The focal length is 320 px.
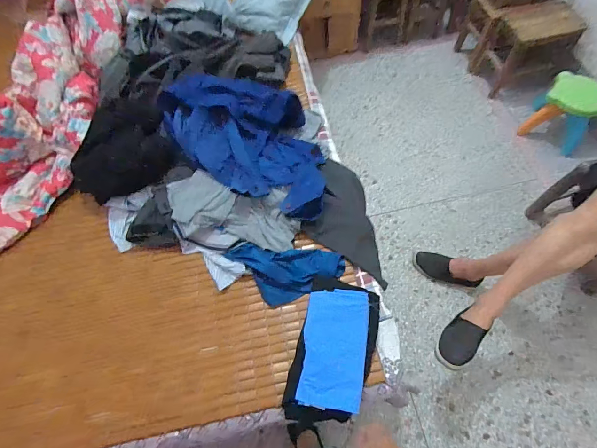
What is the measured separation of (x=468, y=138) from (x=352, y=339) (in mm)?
1315

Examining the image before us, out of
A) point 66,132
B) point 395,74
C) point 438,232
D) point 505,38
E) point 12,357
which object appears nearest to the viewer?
point 12,357

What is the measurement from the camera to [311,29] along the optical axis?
1.714 m

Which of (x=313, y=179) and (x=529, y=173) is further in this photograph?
(x=529, y=173)

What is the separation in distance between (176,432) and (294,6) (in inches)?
61.17

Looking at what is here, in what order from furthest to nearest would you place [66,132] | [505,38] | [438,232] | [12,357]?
[505,38]
[438,232]
[66,132]
[12,357]

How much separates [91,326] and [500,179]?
1.678 m

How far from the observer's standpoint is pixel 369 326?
741 millimetres

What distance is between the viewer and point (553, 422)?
1.041m

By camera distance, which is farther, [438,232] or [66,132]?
[438,232]

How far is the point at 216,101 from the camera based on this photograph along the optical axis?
3.156 feet

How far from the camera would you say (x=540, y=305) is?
3.909 feet

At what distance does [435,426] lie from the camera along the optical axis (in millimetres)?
1064

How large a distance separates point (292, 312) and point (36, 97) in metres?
1.101

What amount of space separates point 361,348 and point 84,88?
3.759ft

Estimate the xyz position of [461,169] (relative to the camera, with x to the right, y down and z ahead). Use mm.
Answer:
(782, -257, 1514)

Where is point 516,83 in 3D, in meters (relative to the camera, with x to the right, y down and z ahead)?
(1.147, -0.735, 1.652)

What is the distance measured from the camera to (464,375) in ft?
3.648

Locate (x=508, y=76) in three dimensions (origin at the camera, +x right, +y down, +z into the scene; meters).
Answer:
(1.090, -0.765, 1.631)

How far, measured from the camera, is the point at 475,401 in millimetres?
1085

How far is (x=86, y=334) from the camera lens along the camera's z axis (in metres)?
0.875

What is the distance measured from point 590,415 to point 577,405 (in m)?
0.043

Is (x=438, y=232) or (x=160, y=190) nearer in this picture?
(x=160, y=190)
